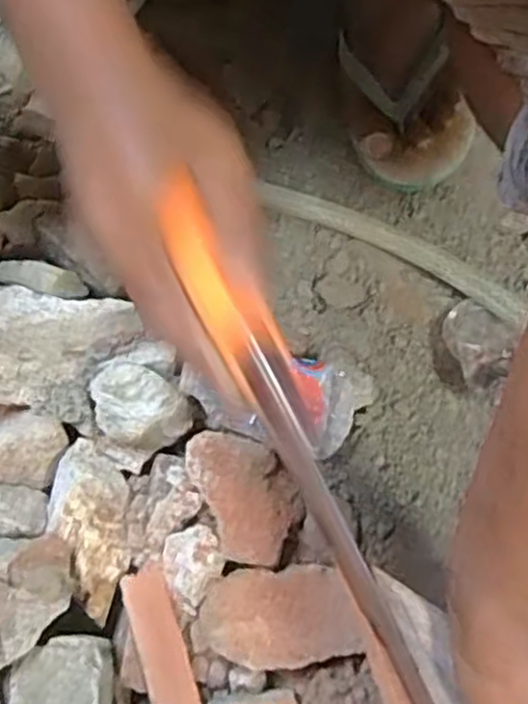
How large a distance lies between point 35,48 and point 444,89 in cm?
46.7

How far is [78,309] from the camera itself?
2.004ft

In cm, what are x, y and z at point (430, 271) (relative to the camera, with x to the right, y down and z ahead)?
(12.9, -6.7, 63.4)

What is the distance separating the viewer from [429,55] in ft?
2.168

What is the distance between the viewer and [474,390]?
0.615 metres

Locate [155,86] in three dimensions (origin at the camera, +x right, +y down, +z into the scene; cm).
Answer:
(-4.8, -11.7, 32.3)

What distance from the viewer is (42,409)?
0.631 metres

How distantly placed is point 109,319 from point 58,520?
0.539 feet

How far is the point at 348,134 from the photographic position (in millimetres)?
695

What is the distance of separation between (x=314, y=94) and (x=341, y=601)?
43.3 centimetres

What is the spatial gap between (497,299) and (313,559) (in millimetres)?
249

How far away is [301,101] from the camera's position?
702 mm

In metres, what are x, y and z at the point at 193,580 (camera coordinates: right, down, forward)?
(-0.056, 0.167, 0.579)

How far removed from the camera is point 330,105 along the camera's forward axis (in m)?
0.698

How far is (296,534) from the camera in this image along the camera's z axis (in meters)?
0.610

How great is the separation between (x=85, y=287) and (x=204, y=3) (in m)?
0.295

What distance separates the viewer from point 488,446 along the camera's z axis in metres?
0.344
